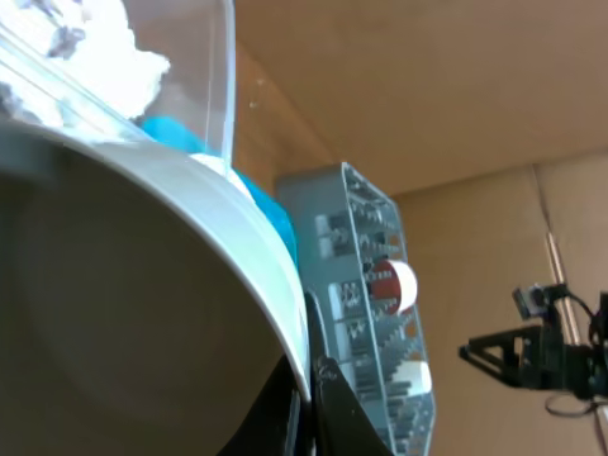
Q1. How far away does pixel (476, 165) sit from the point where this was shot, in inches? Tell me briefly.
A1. About 41.9 inches from the camera.

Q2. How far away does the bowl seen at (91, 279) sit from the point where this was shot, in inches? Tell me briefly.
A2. About 4.8 inches from the camera.

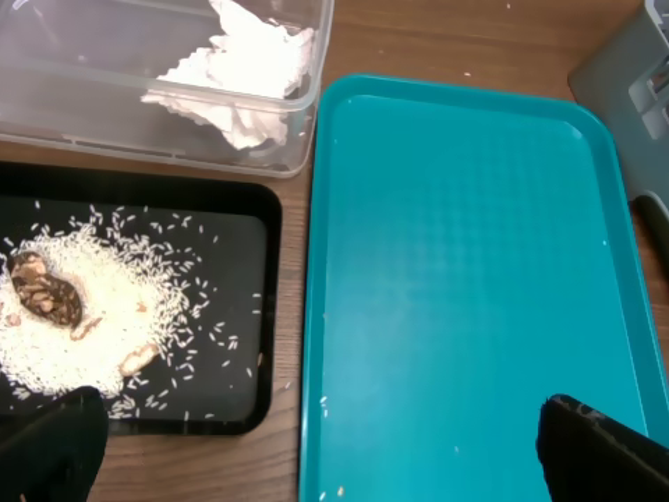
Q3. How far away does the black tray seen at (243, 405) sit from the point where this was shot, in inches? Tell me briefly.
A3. About 13.0 inches from the camera.

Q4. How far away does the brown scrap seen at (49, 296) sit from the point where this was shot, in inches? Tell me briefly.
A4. About 12.2 inches from the camera.

